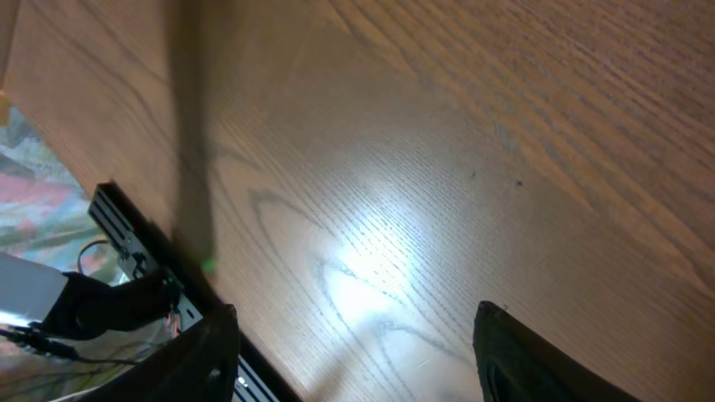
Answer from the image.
Along the camera's viewing axis, the spot at pixel column 321, row 302 is 41.9 centimetres out.
The picture puts the spot at pixel column 495, row 255 at a depth of 32.6 centimetres.
The spot at pixel column 56, row 299 has a depth from the camera of 37.4 centimetres.
Weighing the spot at pixel column 72, row 166 against the spot at pixel column 692, row 151 for camera distance, the nearer is the spot at pixel column 692, row 151.
